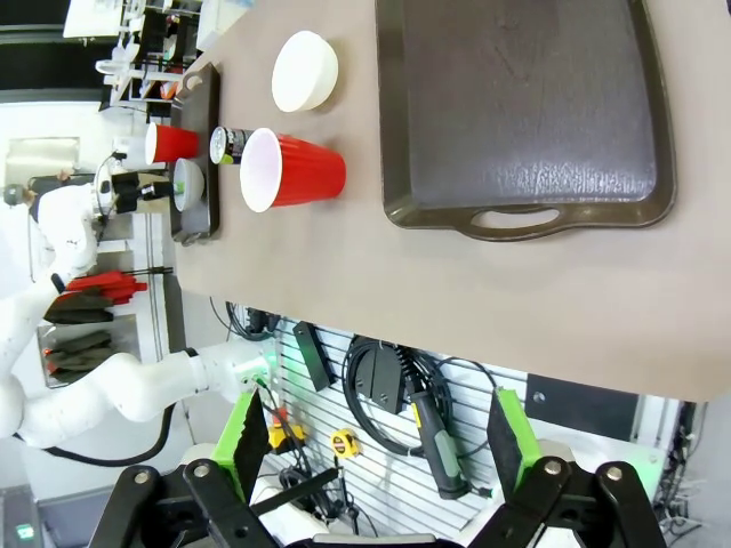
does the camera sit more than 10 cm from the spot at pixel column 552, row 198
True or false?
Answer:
true
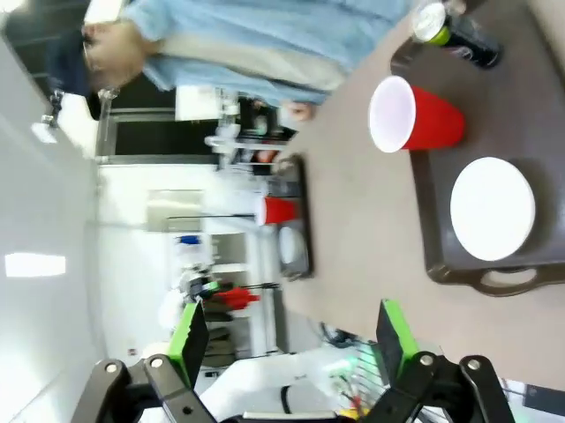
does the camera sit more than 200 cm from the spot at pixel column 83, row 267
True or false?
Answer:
true
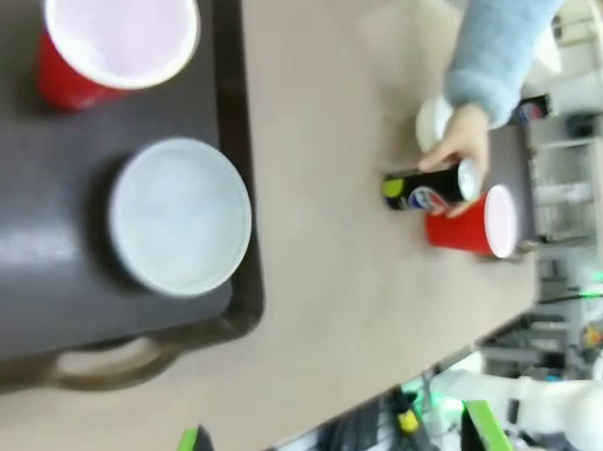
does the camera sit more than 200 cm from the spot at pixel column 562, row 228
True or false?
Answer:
true
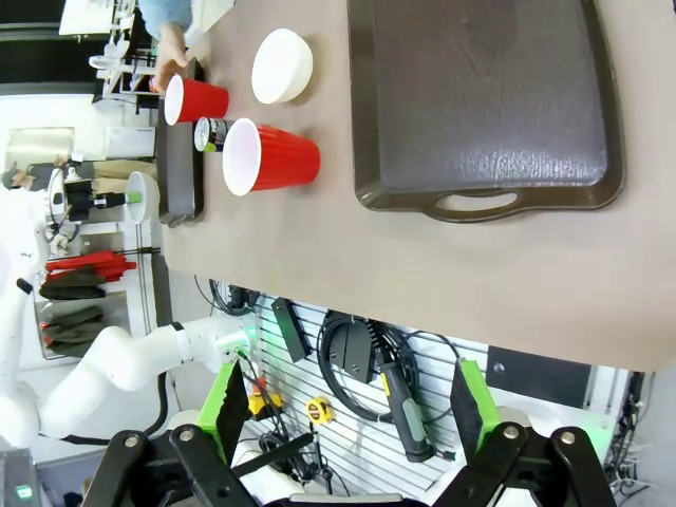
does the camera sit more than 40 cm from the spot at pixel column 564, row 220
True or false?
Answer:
false
